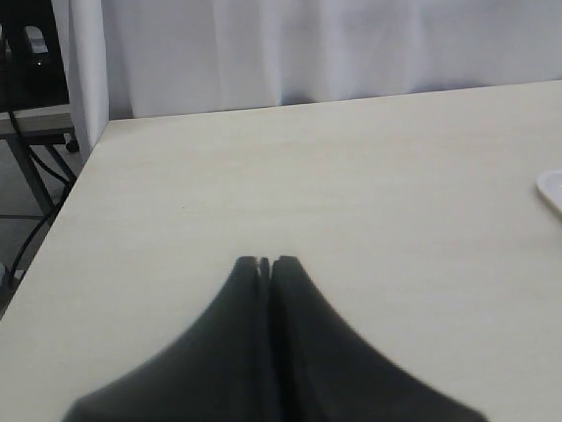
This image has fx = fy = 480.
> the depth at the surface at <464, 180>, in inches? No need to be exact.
19 in
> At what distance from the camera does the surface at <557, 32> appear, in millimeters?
627 mm
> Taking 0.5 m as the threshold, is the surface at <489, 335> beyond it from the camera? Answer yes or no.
no
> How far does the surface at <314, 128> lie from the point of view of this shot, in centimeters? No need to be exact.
61 cm
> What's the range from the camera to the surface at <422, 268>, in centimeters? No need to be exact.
39 cm
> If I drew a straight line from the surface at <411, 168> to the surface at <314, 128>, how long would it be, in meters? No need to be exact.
0.15 m
